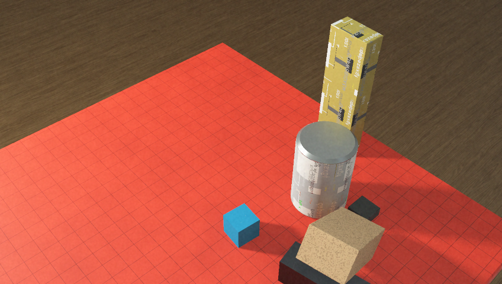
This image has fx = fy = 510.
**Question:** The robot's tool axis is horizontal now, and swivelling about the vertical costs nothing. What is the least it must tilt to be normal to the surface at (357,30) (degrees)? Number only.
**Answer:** 90

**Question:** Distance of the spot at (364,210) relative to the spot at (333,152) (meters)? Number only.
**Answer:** 0.107

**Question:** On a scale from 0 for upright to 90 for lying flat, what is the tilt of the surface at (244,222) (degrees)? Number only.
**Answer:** 90

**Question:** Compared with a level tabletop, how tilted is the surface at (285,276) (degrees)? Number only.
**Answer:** 90

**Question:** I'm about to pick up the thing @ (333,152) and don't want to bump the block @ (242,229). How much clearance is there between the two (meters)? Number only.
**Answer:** 0.063

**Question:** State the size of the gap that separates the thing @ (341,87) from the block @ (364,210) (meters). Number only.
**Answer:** 0.086

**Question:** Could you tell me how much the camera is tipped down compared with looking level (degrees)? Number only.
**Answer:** 44

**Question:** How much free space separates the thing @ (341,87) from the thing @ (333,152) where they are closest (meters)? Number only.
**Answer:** 0.056

